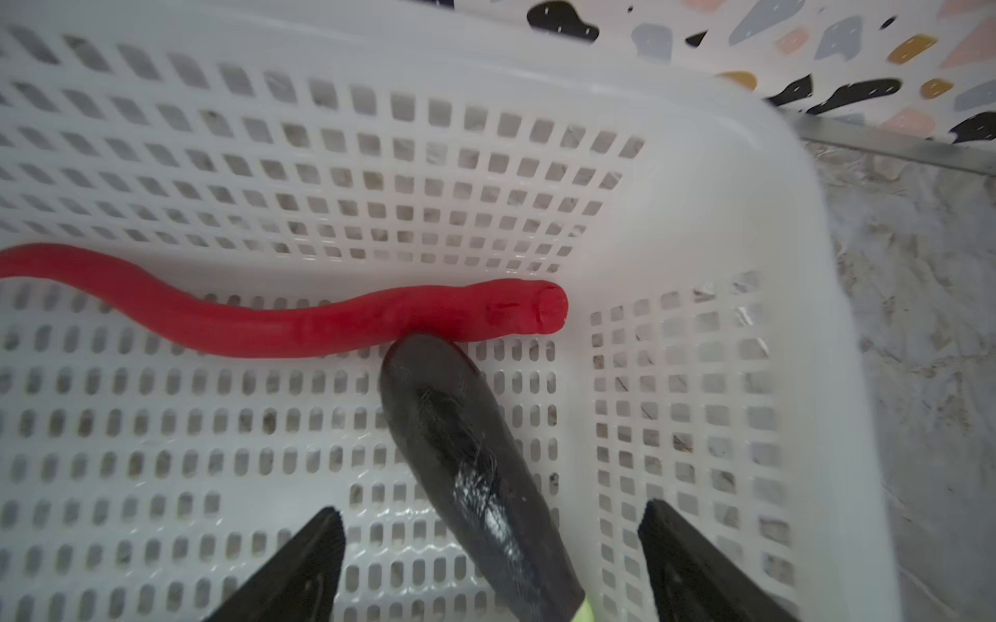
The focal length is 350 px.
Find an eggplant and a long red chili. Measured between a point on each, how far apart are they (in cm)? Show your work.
Eggplant: pixel (447, 426), depth ≈ 13.2 cm
Long red chili: pixel (499, 307), depth ≈ 17.0 cm
Difference across the image ≈ 4.8 cm
Depth difference = 17.0 - 13.2 = 3.8 cm
Distance = √(difference across the image² + depth difference²) = √(4.8² + 3.8²) = 6.1 cm
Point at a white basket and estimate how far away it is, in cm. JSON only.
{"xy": [299, 152], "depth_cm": 11.4}
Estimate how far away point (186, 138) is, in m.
0.109
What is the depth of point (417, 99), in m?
0.100
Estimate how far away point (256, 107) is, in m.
0.101
